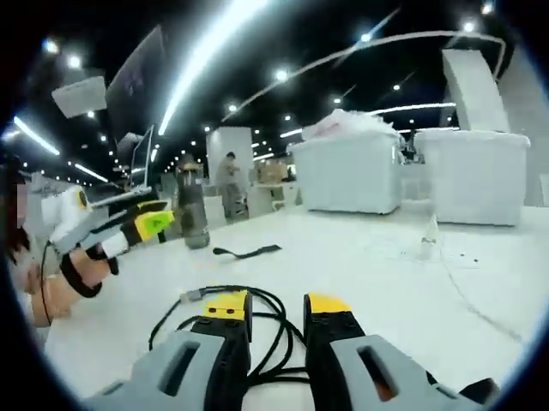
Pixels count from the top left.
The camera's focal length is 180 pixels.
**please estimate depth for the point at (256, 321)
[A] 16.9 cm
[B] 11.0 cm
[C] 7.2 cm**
[A]

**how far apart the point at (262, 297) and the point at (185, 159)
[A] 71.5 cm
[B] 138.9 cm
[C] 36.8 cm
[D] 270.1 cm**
[C]

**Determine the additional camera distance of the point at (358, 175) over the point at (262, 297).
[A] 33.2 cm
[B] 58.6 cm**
[A]

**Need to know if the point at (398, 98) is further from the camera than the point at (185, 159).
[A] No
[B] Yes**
[B]

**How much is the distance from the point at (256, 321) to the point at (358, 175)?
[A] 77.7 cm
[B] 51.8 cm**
[B]

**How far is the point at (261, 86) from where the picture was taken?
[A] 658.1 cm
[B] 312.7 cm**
[B]

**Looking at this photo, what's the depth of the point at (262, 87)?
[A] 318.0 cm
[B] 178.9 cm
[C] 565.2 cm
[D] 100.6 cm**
[A]

